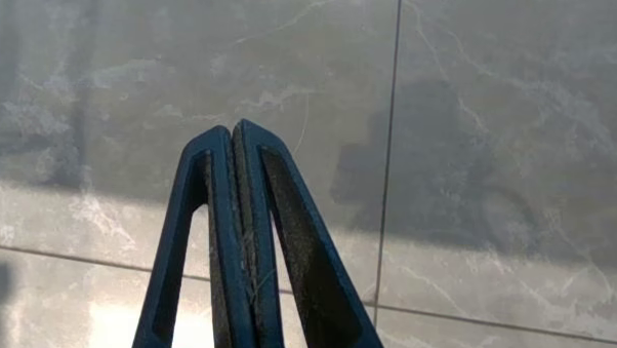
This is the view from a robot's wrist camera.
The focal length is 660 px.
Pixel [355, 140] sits seventy-six centimetres from the camera.
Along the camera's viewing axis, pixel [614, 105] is eighty centimetres out.
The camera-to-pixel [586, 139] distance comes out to seventy-eight centimetres.
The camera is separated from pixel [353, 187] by seventy-four centimetres.
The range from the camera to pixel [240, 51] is seventy-nine centimetres.
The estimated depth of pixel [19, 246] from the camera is sixty-nine centimetres.
